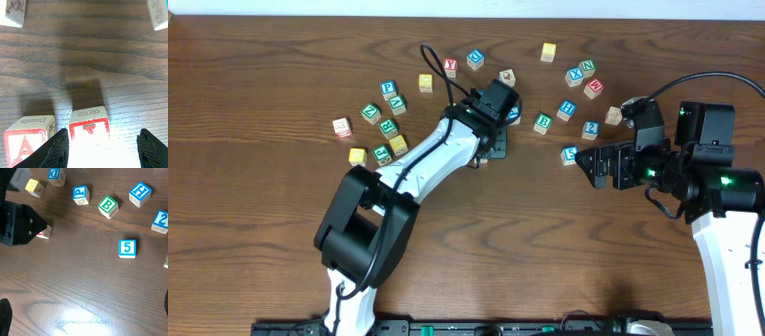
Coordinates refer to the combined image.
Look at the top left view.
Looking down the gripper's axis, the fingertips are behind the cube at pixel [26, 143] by 0.6 cm.
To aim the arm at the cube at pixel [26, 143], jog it 5.3 cm left and 1.2 cm down.
